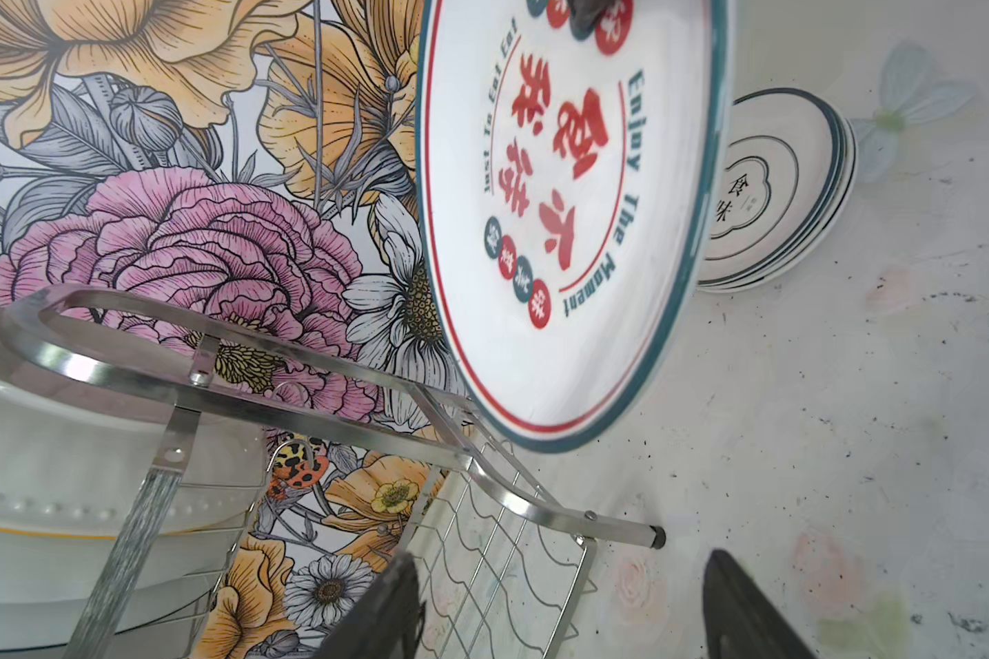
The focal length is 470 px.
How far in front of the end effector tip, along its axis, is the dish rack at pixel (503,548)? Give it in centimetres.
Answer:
28.2 centimetres
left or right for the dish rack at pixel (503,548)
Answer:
Left
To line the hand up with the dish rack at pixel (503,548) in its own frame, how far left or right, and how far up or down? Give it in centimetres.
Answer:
Left 5.9 centimetres / down 34.3 centimetres
